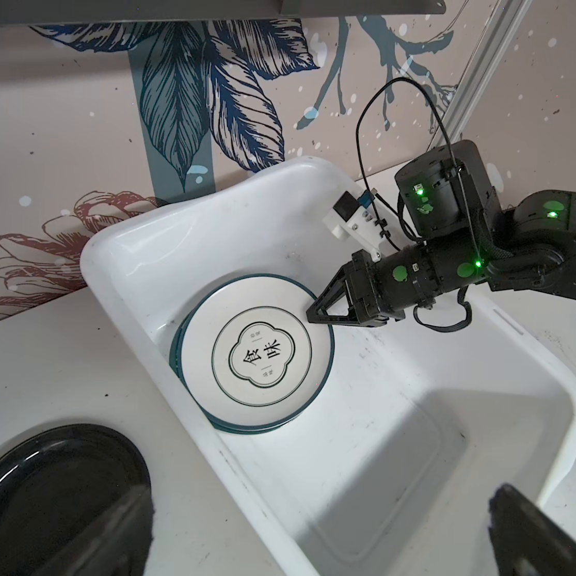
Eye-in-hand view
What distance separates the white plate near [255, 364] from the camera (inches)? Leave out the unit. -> 16.6
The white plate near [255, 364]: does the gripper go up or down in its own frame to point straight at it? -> down
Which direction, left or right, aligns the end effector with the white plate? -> left
